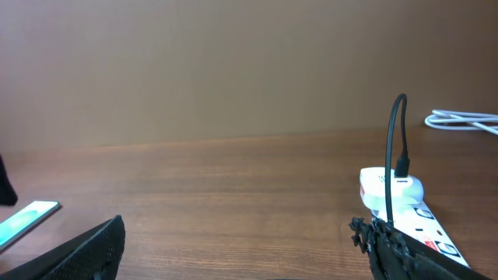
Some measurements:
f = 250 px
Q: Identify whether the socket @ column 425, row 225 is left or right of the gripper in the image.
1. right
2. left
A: 1.
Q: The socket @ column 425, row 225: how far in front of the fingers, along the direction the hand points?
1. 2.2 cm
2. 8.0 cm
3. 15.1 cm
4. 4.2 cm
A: 3.
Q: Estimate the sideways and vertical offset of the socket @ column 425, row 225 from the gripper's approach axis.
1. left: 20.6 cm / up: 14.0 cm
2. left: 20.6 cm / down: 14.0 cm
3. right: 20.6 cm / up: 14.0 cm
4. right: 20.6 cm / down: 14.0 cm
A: 4.
